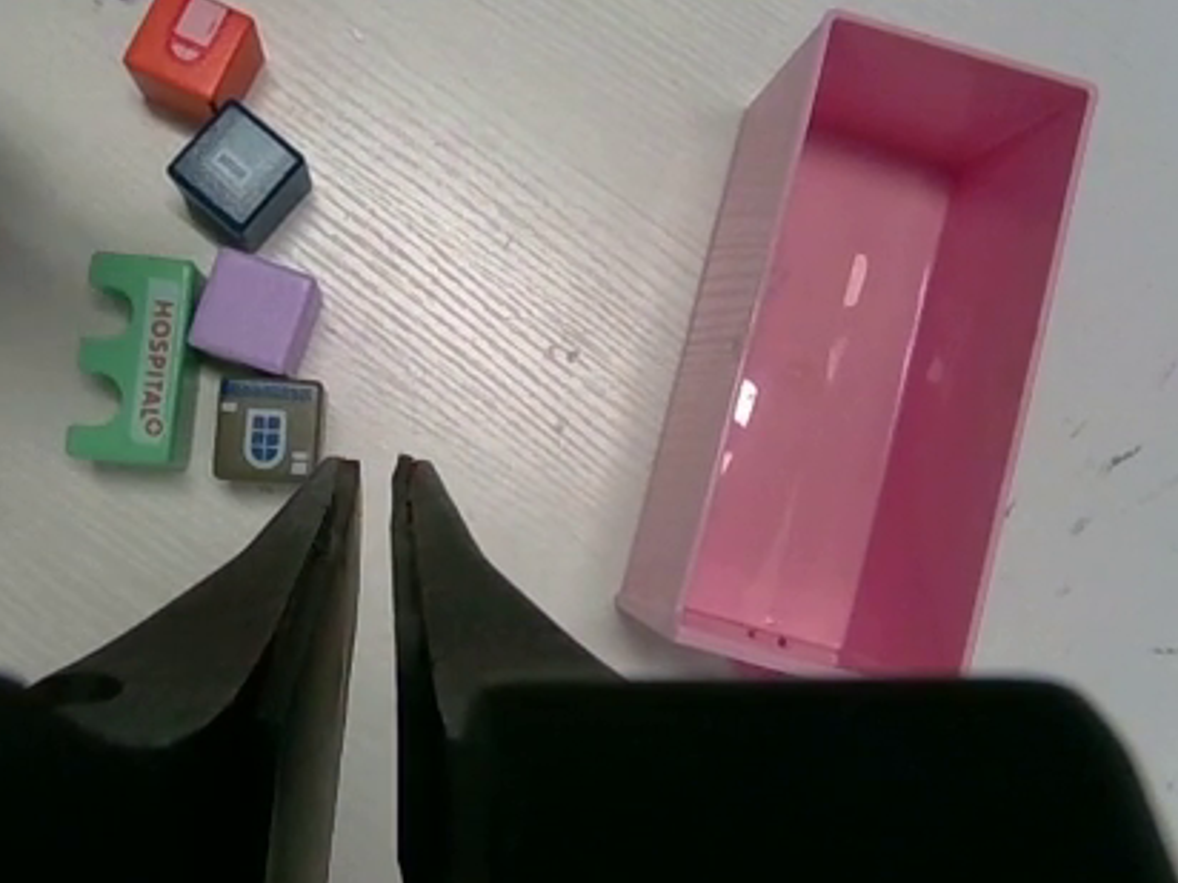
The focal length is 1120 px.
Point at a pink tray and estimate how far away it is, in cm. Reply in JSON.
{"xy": [882, 375], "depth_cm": 35.0}
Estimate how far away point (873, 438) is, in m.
0.348
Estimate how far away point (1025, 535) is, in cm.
34.9
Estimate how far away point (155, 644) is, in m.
0.086
